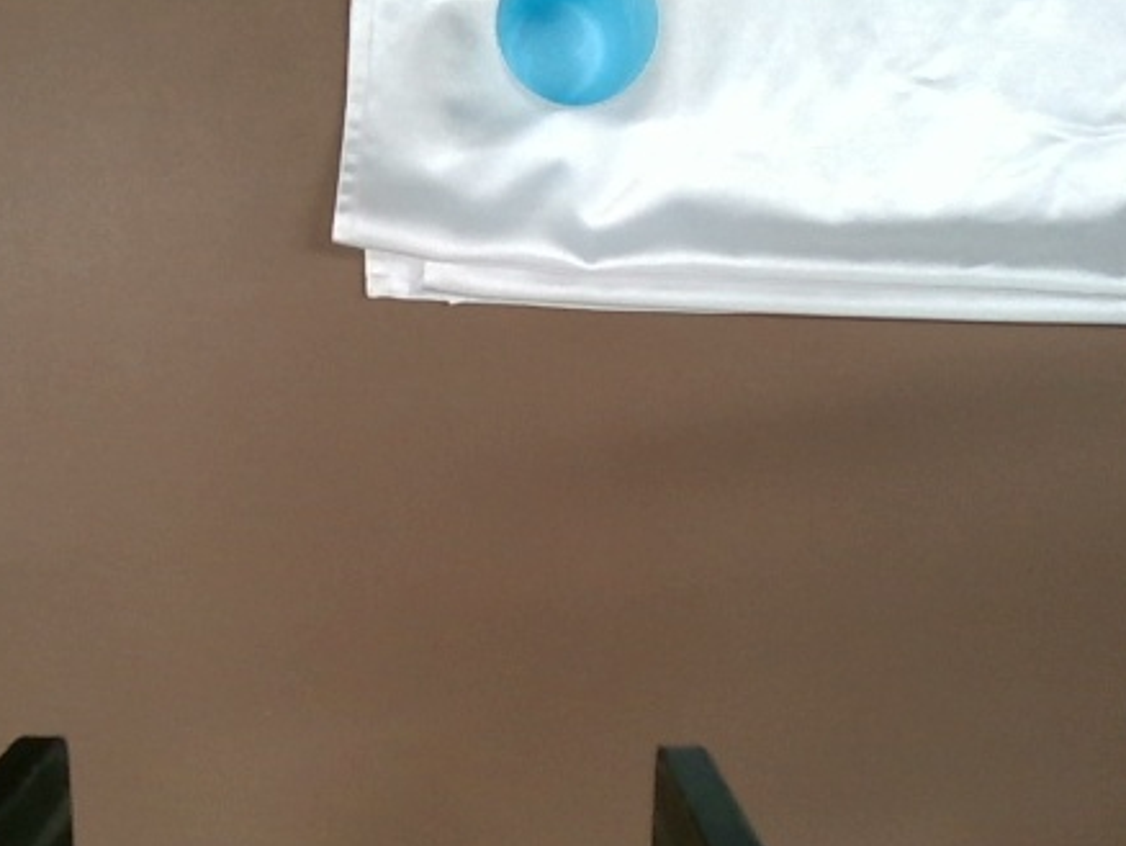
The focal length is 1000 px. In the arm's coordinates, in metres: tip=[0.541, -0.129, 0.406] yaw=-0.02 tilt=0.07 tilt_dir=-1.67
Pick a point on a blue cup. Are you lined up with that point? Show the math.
Blue cup: at (577, 3)
Going straight down, the gripper lands at: (413, 413)
Error right in the image ≈ 0.086 m
Error up in the image ≈ 0.210 m
Image right, in the arm's axes = (cos(yaw), sin(yaw)) = (cos(-0.02), sin(-0.02)) = (1.000, -0.020)
Image up, in the arm's axes = (-sin(yaw), cos(yaw)) = (0.020, 1.000)
Move = error right × image right + error up × image up = 0.086 × (1.000, -0.020) + 0.210 × (0.020, 1.000) = (0.090, 0.208) m
New position = tip + move = (0.541, -0.129) + (0.090, 0.208) = (0.631, 0.079) m
Distance to move = √(0.090² + 0.208²) = 0.227 m
Lined up (within 0.02 m)? 0.227 ≥ 0.02, so no
